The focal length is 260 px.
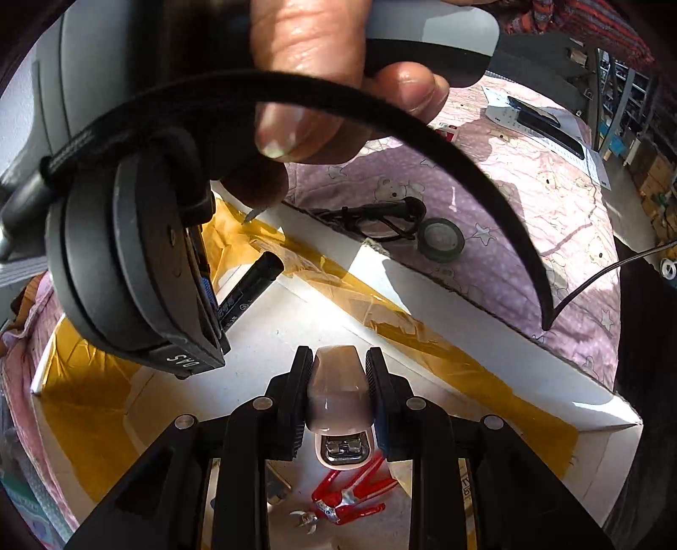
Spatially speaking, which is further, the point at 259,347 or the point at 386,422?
the point at 259,347

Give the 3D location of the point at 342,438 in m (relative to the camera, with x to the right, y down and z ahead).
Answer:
(0.002, 0.059, 0.087)

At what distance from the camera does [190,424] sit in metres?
0.065

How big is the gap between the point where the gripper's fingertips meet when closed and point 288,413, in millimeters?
58

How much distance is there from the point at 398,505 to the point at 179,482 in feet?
0.512

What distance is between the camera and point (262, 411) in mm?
74

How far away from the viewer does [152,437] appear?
15.6 cm

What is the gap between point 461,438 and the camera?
0.064 m

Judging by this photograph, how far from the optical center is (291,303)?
8.38 inches

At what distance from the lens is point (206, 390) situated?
0.179m

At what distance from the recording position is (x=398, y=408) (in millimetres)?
77

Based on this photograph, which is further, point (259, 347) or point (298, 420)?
point (259, 347)

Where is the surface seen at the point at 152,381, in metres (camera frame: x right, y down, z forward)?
(-0.169, 0.087, 0.181)

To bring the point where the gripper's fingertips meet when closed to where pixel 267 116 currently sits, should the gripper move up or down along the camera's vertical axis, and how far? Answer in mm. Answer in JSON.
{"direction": "up", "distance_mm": 78}

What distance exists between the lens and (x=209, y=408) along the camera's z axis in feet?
0.567

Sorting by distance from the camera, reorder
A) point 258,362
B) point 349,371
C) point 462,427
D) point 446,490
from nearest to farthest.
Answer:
point 446,490 < point 462,427 < point 349,371 < point 258,362

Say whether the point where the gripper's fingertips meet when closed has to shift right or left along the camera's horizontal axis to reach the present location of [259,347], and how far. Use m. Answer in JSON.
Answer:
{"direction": "left", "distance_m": 0.062}

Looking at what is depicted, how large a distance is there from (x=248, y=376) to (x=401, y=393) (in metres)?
0.139

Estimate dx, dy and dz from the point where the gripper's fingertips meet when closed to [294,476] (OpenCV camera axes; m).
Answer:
(-0.031, 0.101, 0.016)

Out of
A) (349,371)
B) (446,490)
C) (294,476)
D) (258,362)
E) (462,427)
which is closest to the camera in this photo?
(446,490)

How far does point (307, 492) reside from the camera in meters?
0.141

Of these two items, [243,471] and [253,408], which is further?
[253,408]

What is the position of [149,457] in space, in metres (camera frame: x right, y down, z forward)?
(-0.055, 0.050, 0.048)

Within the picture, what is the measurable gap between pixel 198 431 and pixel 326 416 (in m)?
0.045

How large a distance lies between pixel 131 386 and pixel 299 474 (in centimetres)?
17.2

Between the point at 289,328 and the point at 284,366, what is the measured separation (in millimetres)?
31

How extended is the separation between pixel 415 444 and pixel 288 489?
138 millimetres
